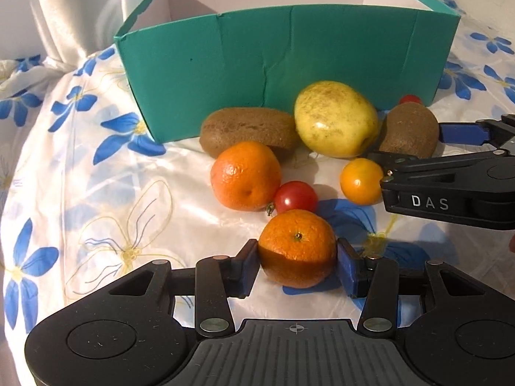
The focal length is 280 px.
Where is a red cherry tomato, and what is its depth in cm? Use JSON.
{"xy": [295, 196], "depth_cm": 17.1}
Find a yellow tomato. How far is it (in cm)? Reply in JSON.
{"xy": [360, 181], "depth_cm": 17.7}
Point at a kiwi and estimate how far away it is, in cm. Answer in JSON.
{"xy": [247, 128], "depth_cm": 19.3}
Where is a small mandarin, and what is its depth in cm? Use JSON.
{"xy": [298, 248], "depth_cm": 12.8}
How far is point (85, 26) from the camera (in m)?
0.298
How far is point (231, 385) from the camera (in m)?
0.042
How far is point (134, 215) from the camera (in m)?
0.183
